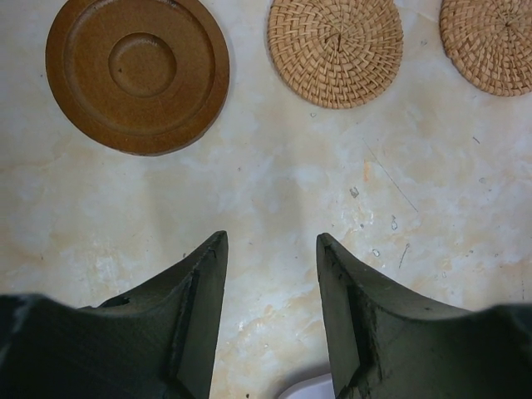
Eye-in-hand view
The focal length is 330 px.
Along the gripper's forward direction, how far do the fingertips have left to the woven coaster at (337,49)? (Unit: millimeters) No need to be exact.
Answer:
141 millimetres.
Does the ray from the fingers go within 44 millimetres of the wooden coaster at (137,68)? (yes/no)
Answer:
No.
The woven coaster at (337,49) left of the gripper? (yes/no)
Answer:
No.
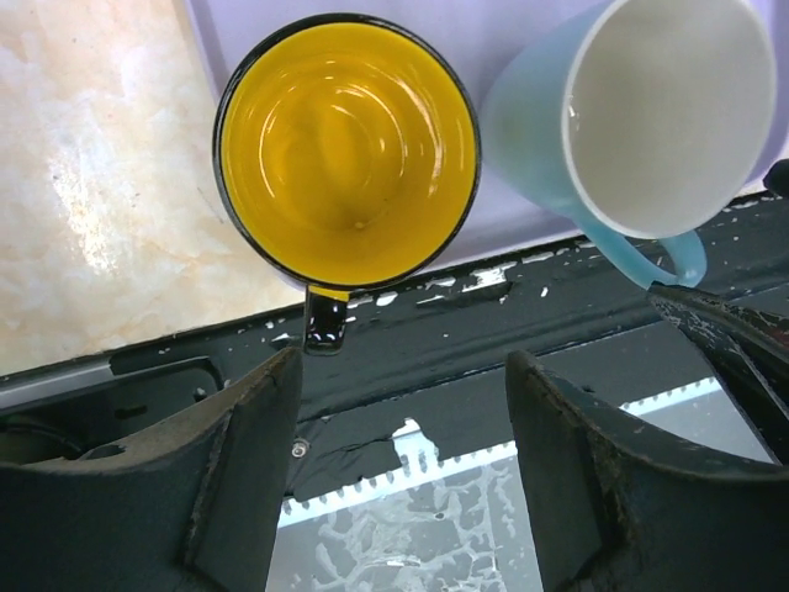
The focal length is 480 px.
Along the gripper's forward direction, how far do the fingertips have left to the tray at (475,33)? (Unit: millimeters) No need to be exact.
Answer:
168 millimetres.
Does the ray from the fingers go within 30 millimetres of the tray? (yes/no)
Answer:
No.
